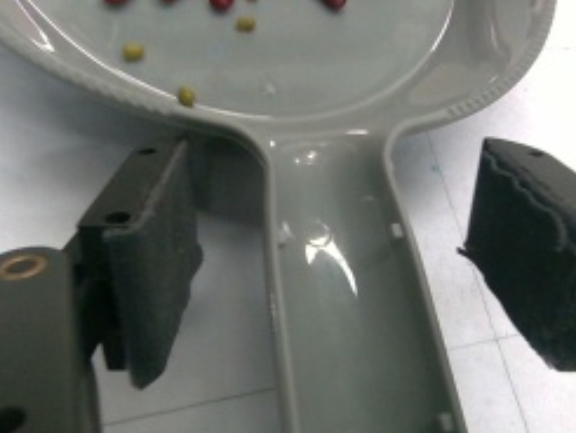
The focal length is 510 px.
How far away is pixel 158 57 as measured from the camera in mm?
133

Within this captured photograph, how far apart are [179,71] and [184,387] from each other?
7.8cm

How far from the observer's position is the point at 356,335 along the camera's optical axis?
8.5cm

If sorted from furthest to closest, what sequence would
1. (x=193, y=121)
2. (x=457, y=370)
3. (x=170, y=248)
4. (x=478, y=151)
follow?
(x=478, y=151), (x=457, y=370), (x=193, y=121), (x=170, y=248)

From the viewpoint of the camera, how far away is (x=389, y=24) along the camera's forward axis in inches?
5.98

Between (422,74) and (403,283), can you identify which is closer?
(403,283)

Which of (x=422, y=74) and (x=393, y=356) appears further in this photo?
(x=422, y=74)

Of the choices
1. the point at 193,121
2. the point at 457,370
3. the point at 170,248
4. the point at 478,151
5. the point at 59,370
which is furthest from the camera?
the point at 478,151

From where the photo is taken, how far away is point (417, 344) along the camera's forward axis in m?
0.08

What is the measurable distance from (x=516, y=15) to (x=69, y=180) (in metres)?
0.12

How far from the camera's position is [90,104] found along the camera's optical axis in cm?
13.0

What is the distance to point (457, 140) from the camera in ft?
0.50

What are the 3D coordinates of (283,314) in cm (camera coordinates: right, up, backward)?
(-0.1, -1.6, -8.4)

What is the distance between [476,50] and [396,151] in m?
0.03

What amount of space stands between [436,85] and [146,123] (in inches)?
2.90

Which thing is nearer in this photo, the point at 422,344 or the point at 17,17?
the point at 422,344

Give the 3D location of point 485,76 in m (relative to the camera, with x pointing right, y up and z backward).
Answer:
(0.049, 0.034, -0.124)

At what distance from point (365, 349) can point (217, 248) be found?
0.05 metres

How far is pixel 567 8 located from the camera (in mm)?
189

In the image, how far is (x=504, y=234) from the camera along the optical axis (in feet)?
0.30

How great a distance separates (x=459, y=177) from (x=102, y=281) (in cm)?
10.9

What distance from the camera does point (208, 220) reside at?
12.7cm

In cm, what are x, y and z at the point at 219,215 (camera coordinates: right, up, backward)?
(-1.7, 0.0, -12.8)
